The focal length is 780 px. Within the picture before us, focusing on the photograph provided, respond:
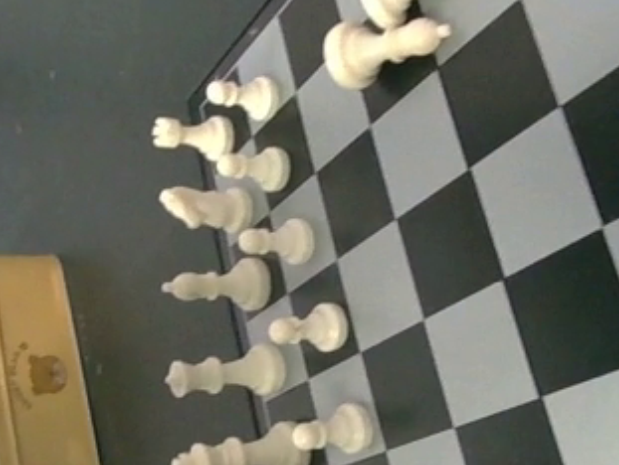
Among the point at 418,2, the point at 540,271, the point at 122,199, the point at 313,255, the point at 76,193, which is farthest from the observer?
the point at 76,193

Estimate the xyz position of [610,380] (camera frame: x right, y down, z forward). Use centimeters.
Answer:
(6.8, 3.3, 16.9)

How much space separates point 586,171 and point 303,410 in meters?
0.137

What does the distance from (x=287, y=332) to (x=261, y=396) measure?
62 mm

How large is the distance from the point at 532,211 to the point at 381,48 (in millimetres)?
66

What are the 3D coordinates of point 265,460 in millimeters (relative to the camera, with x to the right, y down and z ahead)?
(-14, 76, 260)

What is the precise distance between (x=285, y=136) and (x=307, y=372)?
8.3cm

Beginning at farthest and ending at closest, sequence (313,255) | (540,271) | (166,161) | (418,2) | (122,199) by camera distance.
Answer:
(122,199) → (166,161) → (313,255) → (418,2) → (540,271)

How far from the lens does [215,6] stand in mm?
358

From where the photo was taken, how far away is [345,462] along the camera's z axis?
24.9 cm

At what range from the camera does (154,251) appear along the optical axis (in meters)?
0.411

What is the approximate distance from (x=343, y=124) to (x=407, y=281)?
0.059m

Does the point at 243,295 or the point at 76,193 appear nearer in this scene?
the point at 243,295

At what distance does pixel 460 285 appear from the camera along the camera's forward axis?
208mm

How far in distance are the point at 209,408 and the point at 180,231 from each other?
0.087 meters

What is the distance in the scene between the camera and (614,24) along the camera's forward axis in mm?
171

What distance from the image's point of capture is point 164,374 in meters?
0.401

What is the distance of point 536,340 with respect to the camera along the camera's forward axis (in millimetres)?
186

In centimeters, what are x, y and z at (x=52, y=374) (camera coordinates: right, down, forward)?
(-15.7, 8.8, 49.2)

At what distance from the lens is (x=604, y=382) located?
0.558 feet

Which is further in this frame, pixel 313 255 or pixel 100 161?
pixel 100 161

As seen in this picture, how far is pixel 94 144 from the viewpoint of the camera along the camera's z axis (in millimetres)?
484

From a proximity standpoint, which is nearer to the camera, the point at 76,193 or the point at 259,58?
the point at 259,58
